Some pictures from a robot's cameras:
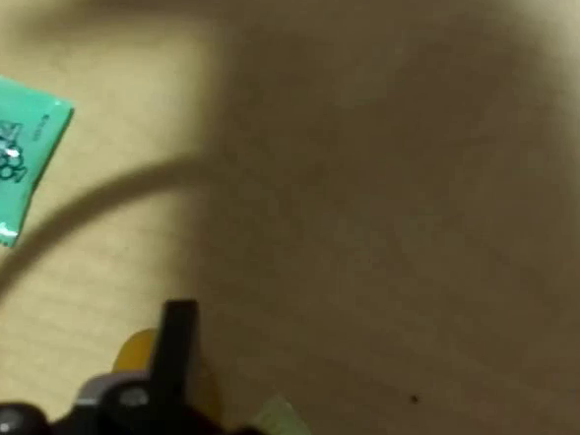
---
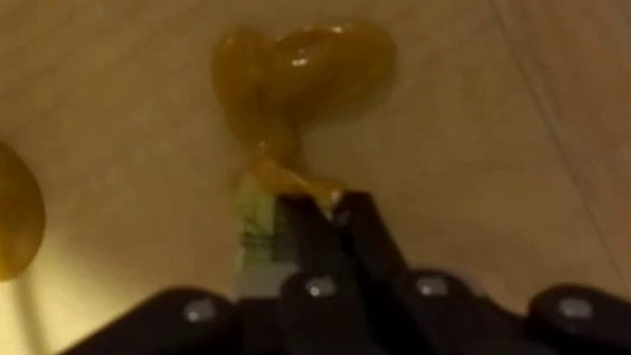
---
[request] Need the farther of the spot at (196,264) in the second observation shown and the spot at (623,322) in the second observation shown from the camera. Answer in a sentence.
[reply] Depth comparison of the spot at (196,264) in the second observation shown and the spot at (623,322) in the second observation shown: the farther is the spot at (196,264) in the second observation shown.
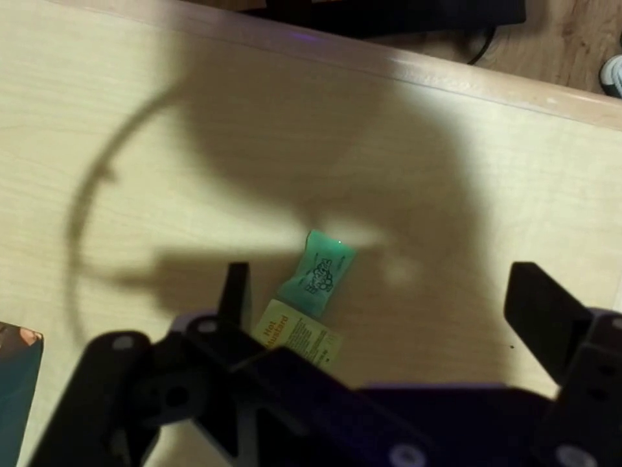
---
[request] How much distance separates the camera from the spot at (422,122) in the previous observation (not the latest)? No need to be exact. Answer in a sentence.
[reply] The scene depth at the spot at (422,122) in the previous observation (not the latest) is 19 cm.
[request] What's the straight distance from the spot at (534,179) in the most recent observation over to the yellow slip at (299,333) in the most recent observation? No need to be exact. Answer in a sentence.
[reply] The distance from the spot at (534,179) in the most recent observation to the yellow slip at (299,333) in the most recent observation is 20 cm.
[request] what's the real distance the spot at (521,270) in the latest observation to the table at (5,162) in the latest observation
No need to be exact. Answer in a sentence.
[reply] The 3D distance between the spot at (521,270) in the latest observation and the table at (5,162) in the latest observation comes to 36 cm.
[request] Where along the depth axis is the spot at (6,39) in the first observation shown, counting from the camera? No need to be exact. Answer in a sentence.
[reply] Along the camera's viewing axis, the spot at (6,39) in the first observation shown is 29 cm out.
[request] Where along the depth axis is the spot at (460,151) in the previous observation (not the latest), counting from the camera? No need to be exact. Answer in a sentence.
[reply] In camera coordinates, the spot at (460,151) in the previous observation (not the latest) has a depth of 19 cm.
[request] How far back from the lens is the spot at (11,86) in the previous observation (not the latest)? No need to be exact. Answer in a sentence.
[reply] The estimated depth of the spot at (11,86) in the previous observation (not the latest) from the camera is 21 cm.
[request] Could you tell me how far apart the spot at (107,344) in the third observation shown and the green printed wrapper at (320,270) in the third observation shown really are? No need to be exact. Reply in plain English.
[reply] Straight-line distance, the spot at (107,344) in the third observation shown to the green printed wrapper at (320,270) in the third observation shown: 24 cm.
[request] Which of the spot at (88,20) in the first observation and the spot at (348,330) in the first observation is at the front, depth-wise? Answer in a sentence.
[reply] Of the spot at (88,20) in the first observation and the spot at (348,330) in the first observation, the one in front from the camera's view is the spot at (348,330) in the first observation.
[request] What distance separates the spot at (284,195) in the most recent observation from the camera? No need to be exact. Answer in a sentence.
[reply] The camera sees the spot at (284,195) in the most recent observation at a depth of 35 cm.
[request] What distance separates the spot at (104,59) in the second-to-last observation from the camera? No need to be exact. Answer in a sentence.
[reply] The spot at (104,59) in the second-to-last observation sits 20 cm from the camera.
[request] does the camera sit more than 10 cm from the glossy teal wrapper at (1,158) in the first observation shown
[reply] yes
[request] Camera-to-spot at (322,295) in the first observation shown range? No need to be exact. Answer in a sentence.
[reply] Along the camera's viewing axis, the spot at (322,295) in the first observation shown is 24 cm out.
